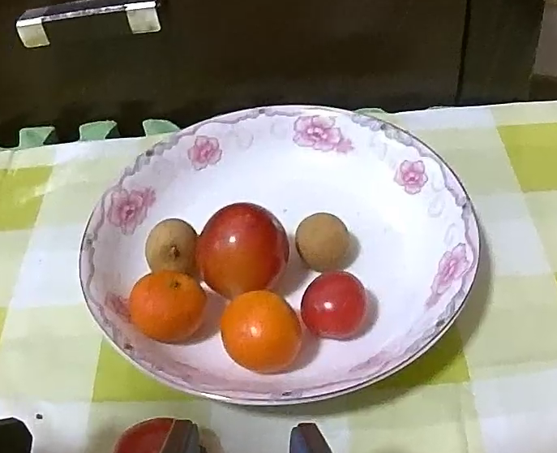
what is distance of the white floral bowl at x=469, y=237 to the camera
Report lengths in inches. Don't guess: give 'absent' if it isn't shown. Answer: 10.4 in
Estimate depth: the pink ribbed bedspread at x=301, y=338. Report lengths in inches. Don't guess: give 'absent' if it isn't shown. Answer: absent
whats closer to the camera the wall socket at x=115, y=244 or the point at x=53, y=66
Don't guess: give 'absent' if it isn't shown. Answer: absent
